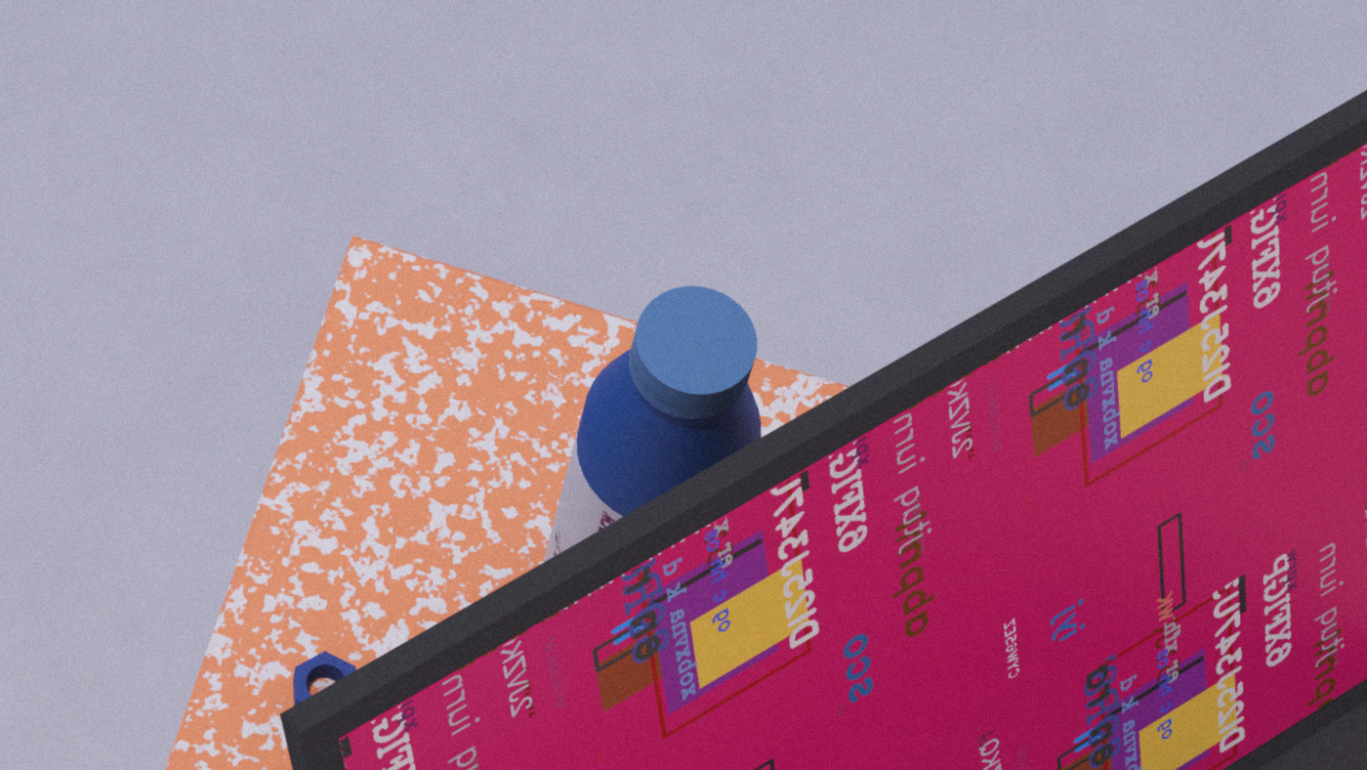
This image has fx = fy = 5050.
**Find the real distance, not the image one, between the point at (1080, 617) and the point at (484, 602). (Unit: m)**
0.19 m.

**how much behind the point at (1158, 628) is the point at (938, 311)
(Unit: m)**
1.23 m.

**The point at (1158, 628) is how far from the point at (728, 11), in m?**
1.32 m.

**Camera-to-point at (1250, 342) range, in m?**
1.24 m.

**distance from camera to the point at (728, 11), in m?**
2.57 m.

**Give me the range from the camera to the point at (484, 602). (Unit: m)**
1.13 m.

